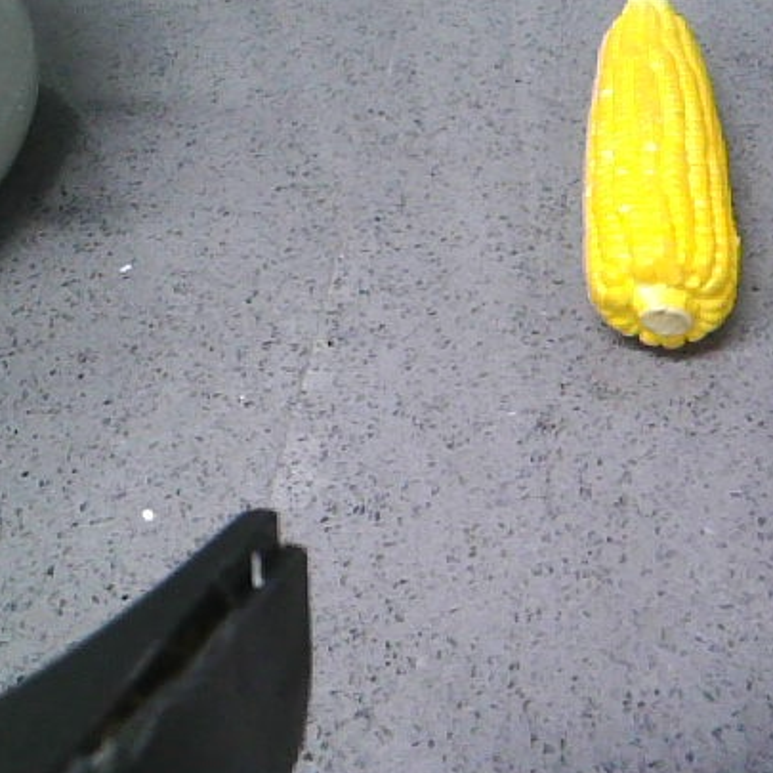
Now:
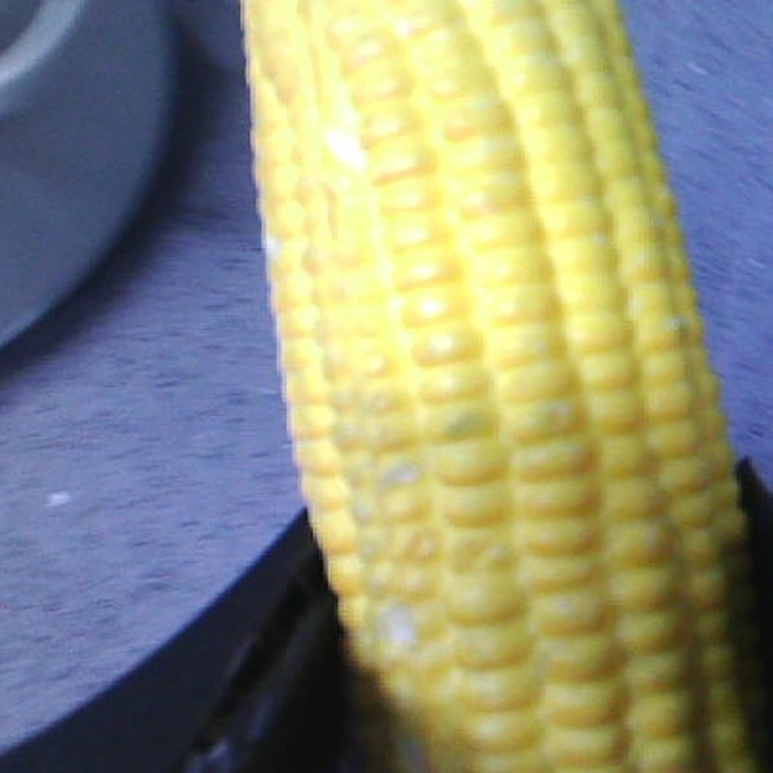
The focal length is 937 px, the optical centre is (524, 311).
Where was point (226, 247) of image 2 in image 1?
[77, 234]
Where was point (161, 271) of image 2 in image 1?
[11, 260]
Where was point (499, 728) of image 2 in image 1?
out of view
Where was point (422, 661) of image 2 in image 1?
moved
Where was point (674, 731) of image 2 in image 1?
moved
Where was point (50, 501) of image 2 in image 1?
out of view
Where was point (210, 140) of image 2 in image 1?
[66, 153]
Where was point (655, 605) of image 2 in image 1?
moved
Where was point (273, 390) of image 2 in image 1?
[126, 345]
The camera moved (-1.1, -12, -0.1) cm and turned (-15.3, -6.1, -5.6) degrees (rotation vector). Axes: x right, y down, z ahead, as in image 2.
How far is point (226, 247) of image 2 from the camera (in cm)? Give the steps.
In image 1: (77, 234)
Lens distortion: small
Without the rotation = (77, 234) rotated by (15.3, 6.1, 5.6) degrees = (192, -61)
Parallax in y = -61 - 247 = -308 px
Pixels from centre = -61 - 311 = -372 px
Depth = (focal length · move down - pixels from centre · move ahead) / parallax = (937 · (-12) - (-372) · (-0.1)) / (-308) = (-11244 - 37.2) / (-308) = -11281.2 / (-308) = 36.6 cm
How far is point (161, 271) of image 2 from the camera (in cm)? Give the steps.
In image 1: (11, 260)
Lens distortion: small
Without the rotation = (11, 260) rotated by (15.3, 6.1, 5.6) degrees = (129, -38)
Parallax in y = -38 - 271 = -309 px
Pixels from centre = -38 - 311 = -349 px
Depth = (focal length · move down - pixels from centre · move ahead) / parallax = (937 · (-12) - (-349) · (-0.1)) / (-309) = (-11244 - 34.9) / (-309) = -11278.9 / (-309) = 36.5 cm
